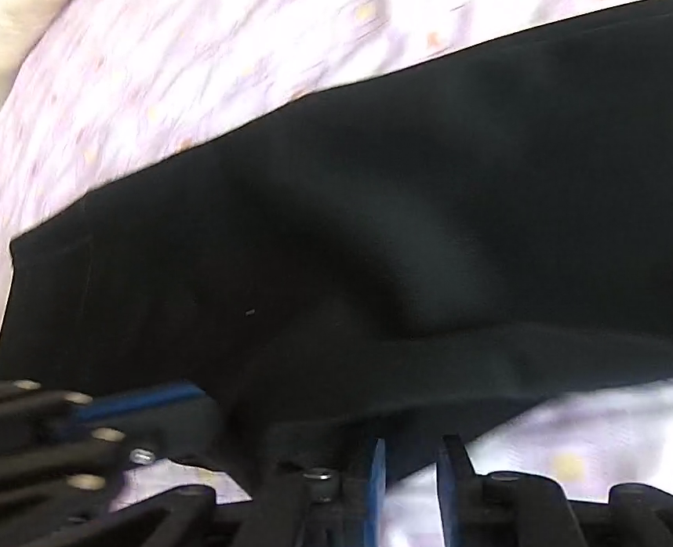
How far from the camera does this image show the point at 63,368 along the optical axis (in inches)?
13.35

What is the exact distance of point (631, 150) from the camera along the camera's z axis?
187mm

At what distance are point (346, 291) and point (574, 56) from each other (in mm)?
134

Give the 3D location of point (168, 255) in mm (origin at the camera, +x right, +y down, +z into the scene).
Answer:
(-91, -11, 307)

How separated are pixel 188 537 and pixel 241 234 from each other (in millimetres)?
211

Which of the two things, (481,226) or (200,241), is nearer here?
(481,226)

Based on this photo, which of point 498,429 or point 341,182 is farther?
point 341,182

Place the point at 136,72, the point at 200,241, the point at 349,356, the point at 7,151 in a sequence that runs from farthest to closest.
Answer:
the point at 7,151
the point at 136,72
the point at 200,241
the point at 349,356

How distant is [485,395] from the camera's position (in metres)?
0.185

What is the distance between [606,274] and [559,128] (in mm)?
63

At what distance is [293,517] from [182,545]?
1.7cm

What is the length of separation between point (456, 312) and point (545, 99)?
92 mm

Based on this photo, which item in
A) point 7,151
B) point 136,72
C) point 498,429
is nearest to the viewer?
point 498,429

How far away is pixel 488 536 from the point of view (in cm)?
8.9

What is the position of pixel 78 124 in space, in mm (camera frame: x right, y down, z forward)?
(-239, -138, 489)

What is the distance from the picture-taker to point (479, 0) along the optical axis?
25.9cm

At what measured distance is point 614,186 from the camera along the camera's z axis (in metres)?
0.186

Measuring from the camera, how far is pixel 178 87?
1.282ft

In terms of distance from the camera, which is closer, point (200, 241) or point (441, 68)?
point (441, 68)

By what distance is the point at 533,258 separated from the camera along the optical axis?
0.196 metres

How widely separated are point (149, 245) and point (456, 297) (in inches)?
7.39

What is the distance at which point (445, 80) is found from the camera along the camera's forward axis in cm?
24.1

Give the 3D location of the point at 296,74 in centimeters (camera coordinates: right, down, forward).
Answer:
(-2.5, -11.2, 31.7)
